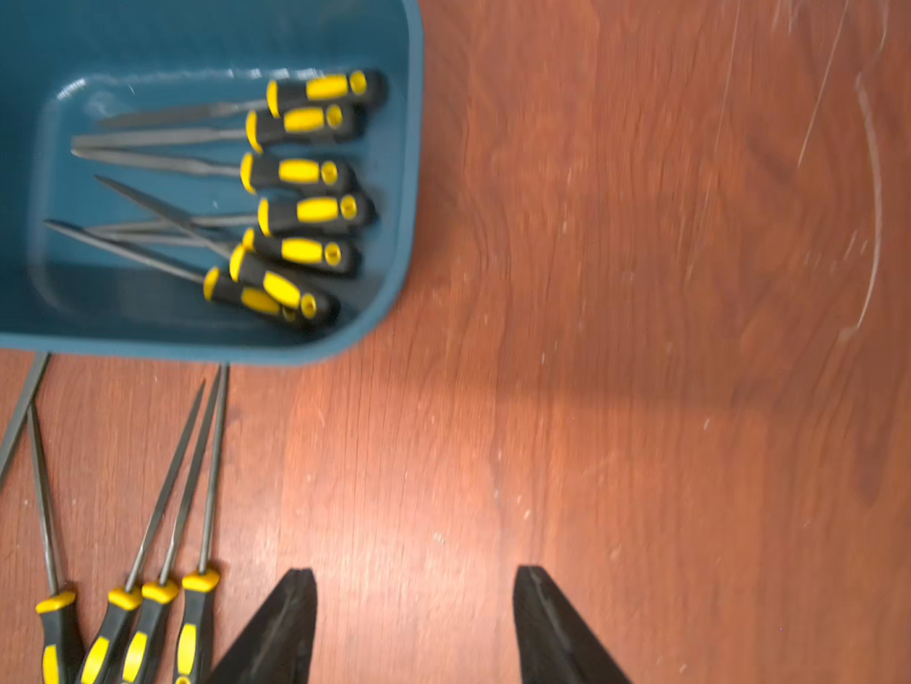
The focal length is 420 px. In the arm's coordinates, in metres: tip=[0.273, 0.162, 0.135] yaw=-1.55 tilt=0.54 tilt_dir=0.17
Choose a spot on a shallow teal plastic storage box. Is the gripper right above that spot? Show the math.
Shallow teal plastic storage box: at (10, 68)
Where the gripper would land: (445, 480)
Offset right in the picture ≈ -0.230 m
Offset up in the picture ≈ 0.203 m
Picture right, in the arm's axes = (cos(yaw), sin(yaw)) = (cos(-1.55), sin(-1.55)) = (0.021, -1.000)
Picture up, in the arm's axes = (-sin(yaw), cos(yaw)) = (1.000, 0.021)
Move = offset right × picture right + offset up × picture up = -0.230 × (0.021, -1.000) + 0.203 × (1.000, 0.021) = (0.198, 0.234) m
New position = tip + move = (0.273, 0.162) + (0.198, 0.234) = (0.471, 0.396) m
Distance to move = √(0.198² + 0.234²) = 0.307 m
Lined up (within 0.02 m)? 0.307 ≥ 0.02, so no
